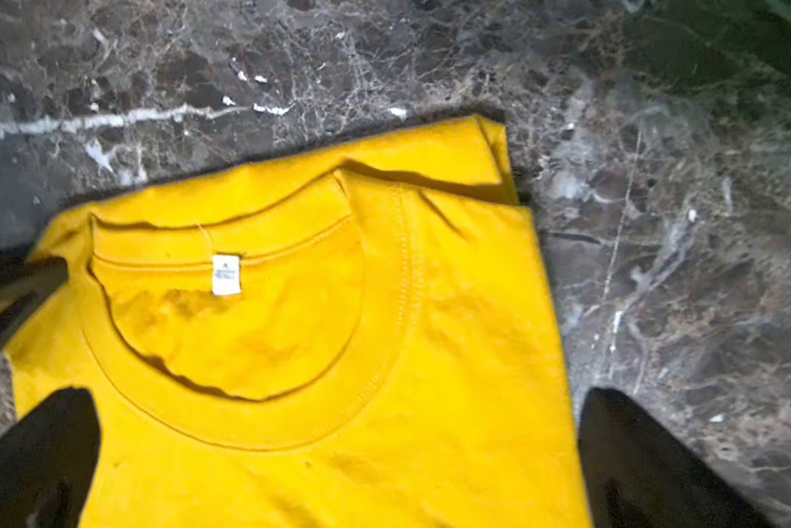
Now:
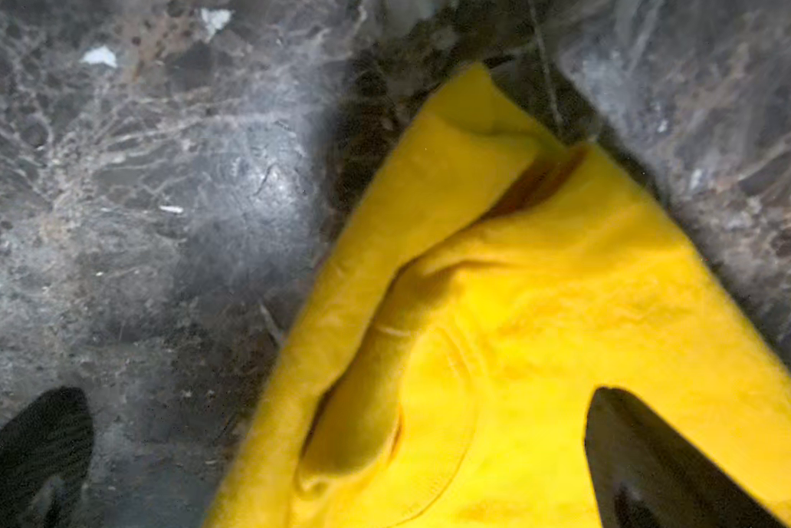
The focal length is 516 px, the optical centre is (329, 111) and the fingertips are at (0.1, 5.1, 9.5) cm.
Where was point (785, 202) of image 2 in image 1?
[705, 420]
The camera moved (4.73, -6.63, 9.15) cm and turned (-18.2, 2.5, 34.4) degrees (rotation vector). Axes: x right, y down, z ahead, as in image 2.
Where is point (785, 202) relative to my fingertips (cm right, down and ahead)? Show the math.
Match in image 1: (705, 420)
Lens distortion: small, but non-square pixels can throw off triangulation
Estimated depth: about 11.1 cm
Right of the camera: about 9.8 cm
Down from the camera: about 1.8 cm
From the fingertips = (right, down, depth) - fingertips = (9.8, 1.8, 11.1) - (0.1, 5.1, 9.5) = (9.7, -3.3, 1.6) cm
Would closing now pinch that exact spot? no
